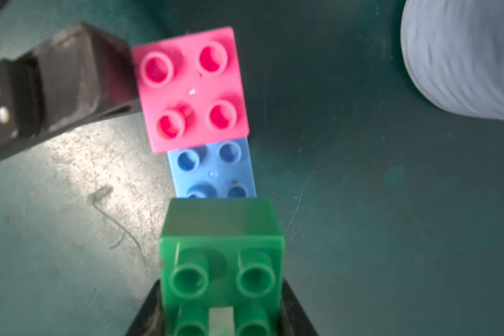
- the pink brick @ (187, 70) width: 3 centimetres
